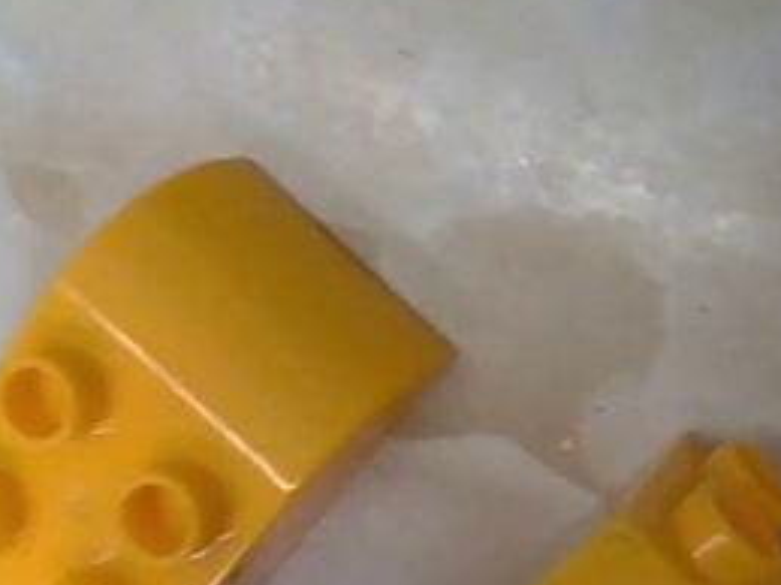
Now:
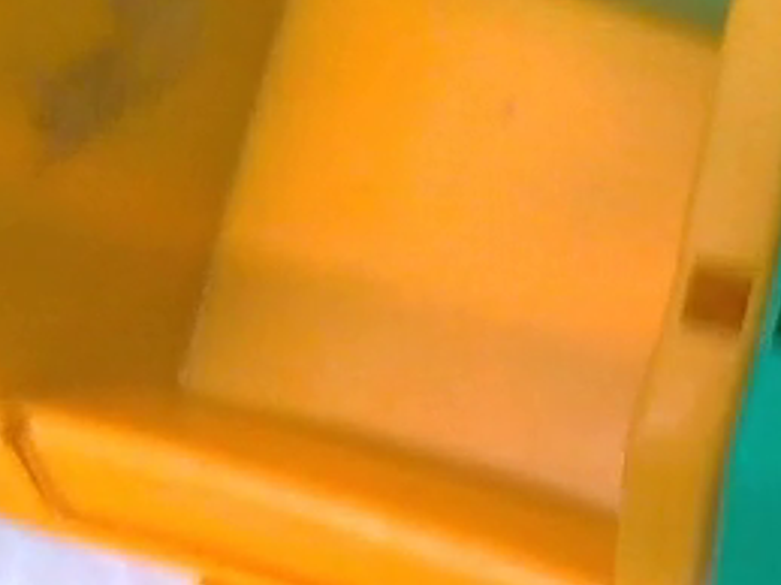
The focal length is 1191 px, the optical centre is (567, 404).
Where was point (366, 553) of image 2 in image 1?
out of view
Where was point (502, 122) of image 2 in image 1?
out of view
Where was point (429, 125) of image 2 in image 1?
out of view
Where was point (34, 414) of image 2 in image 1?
out of view
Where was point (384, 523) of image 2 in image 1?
out of view
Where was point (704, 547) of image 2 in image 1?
out of view
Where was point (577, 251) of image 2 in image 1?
out of view
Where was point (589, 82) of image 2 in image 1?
out of view
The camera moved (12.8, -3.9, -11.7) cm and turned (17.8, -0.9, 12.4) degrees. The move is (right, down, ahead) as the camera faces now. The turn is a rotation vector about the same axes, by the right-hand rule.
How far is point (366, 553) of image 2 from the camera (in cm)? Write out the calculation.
Same point in image 1: out of view, so can't triangulate
Depth ≈ 16.9 cm
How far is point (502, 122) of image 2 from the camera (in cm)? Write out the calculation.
Same point in image 1: out of view, so can't triangulate
Depth ≈ 20.9 cm
